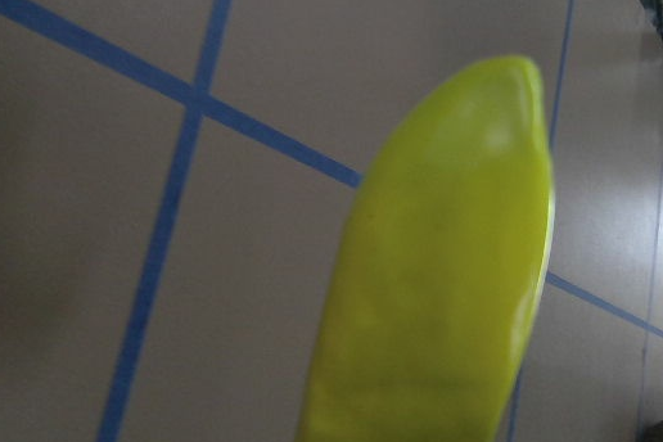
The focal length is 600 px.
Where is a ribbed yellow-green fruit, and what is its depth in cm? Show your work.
Pixel: (433, 300)
Edges: (341, 247), (539, 297)
Apparent size = sqrt((539 - 341)^2 + (297 - 247)^2) = 204 px
Actual size ≈ 3.7 cm
Distance = focal length * actual size / apparent size = 600 * 3.7 / 204 = 10.9 cm
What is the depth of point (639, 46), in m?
0.779
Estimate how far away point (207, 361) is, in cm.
28.7
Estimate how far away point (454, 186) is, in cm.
10.4
